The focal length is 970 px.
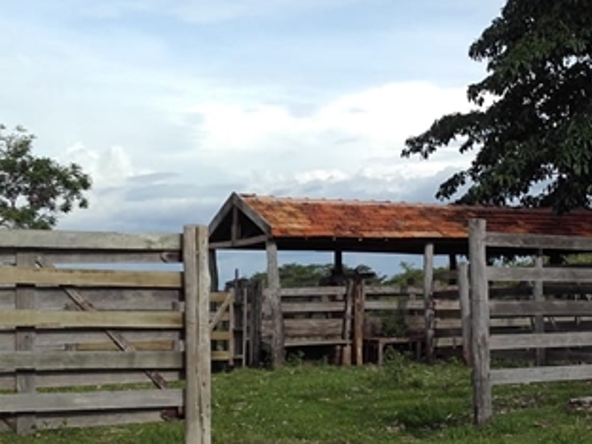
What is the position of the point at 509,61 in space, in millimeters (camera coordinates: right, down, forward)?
(3972, -2987, 17674)

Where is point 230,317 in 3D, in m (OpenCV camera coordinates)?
(-1.43, 2.14, 21.77)

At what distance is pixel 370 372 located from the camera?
17.5 metres

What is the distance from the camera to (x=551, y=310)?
10611 mm

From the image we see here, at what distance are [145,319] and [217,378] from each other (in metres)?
9.08

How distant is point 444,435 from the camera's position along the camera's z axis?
368 inches

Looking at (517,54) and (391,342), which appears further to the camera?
(391,342)

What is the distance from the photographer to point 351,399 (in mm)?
13186

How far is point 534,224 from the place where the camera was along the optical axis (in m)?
25.1

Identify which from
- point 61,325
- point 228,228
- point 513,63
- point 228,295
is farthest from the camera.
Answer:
point 228,228

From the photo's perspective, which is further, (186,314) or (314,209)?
(314,209)

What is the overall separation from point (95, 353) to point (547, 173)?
40.7ft

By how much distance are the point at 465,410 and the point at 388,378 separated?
5082 mm

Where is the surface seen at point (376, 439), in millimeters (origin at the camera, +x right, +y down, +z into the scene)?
(802, 2151, 9515)

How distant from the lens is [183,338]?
9.14 m

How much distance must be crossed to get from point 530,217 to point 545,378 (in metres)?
15.9

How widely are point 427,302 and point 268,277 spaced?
12.0 feet

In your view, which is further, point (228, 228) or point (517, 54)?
point (228, 228)

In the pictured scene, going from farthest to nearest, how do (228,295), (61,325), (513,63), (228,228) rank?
(228,228), (228,295), (513,63), (61,325)

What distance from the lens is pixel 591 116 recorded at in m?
17.5

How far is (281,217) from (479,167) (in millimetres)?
4842

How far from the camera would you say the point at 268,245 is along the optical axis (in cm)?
2194

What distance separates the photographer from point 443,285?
24976mm
